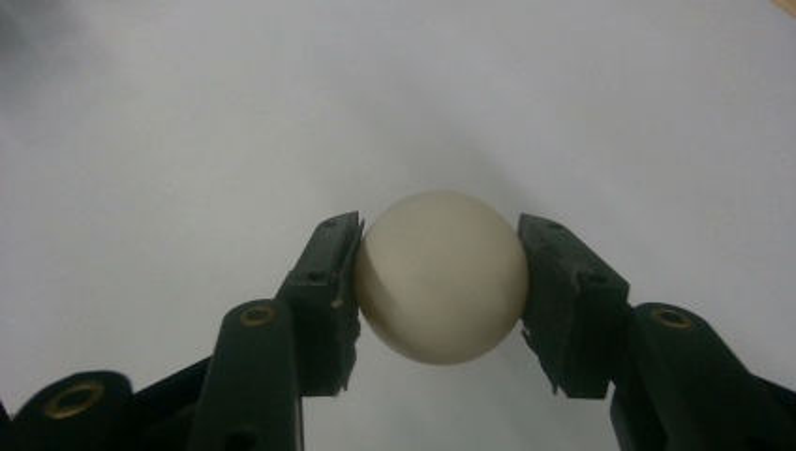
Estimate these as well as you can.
the cream-white ball width (real): 3.8 cm.
the cream-white ball z-depth: 8.4 cm.
